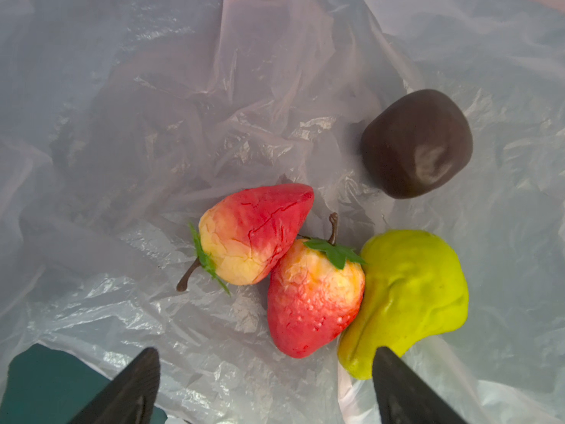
Query: In this photo, is the gripper on the left or the right side of the dark brown round fruit near 415,143?
Result: Left.
Query: Compared with the yellow-green pear near 412,291, is the gripper farther left?
Result: Yes.
Query: Assuming the yellow-green pear near 412,291 stays put, should the dark brown round fruit near 415,143 be carried down or up in the picture to reach it?
Result: Down.
